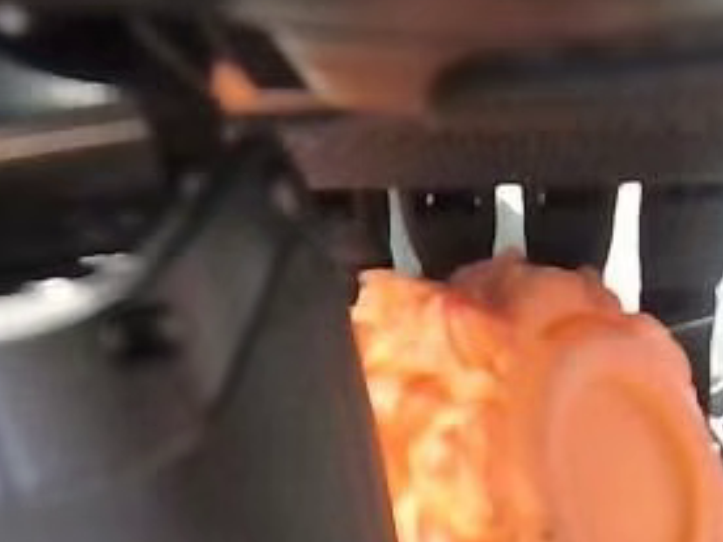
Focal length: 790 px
Tell me the distance between the camera and the spot at pixel (179, 454). Answer: Approximately 51 millimeters.
Tell me the distance between the camera and the spot at pixel (40, 147). Answer: Approximately 55 millimeters.
Tell me the distance between the camera and the spot at pixel (595, 360). Answer: Approximately 106 millimeters.
Tell me the distance between the camera and the spot at pixel (685, 121). Answer: Approximately 63 millimeters.
Tell me the distance between the camera and the spot at pixel (375, 504). Answer: Approximately 65 millimeters.
Tell me the distance between the camera and the spot at pixel (619, 370). Answer: Approximately 107 millimeters.
Along the viewing direction, how far away is the spot at pixel (556, 318)? Answer: Approximately 106 millimeters.
